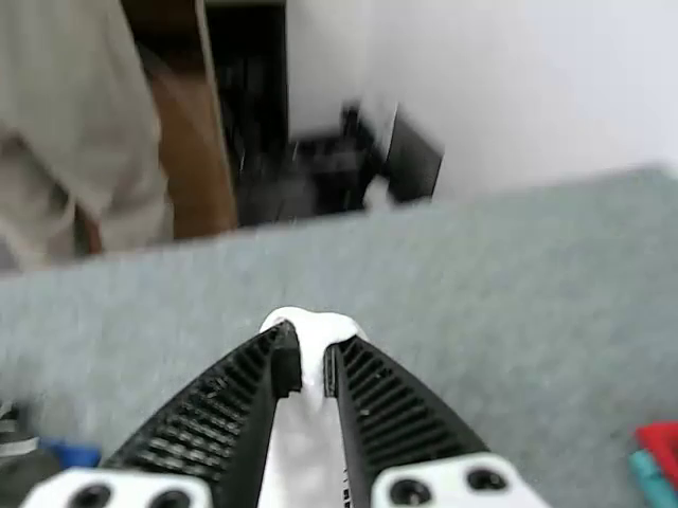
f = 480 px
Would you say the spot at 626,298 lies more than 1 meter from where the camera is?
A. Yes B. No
B. No
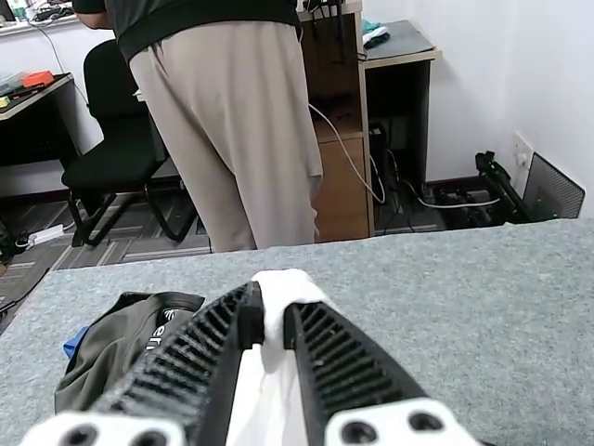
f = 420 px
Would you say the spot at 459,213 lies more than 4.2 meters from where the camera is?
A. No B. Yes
A. No
